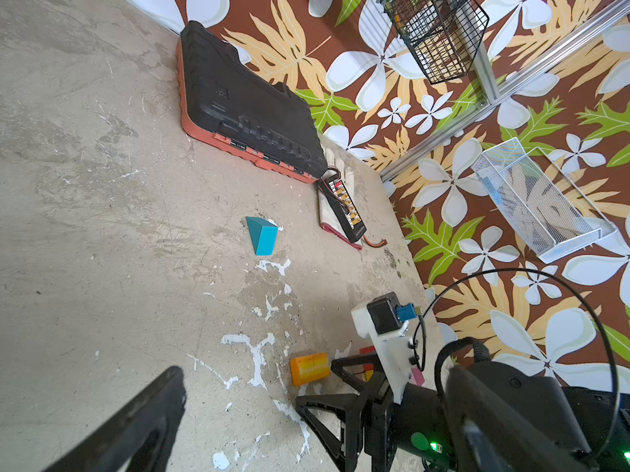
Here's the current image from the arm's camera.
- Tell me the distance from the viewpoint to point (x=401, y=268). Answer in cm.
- 72.2 cm
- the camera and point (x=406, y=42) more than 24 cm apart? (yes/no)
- Yes
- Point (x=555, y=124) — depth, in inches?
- 27.0 in
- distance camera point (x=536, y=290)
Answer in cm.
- 65.6 cm
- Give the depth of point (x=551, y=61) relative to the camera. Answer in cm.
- 70.4 cm
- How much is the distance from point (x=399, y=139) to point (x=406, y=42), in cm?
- 41.6 cm
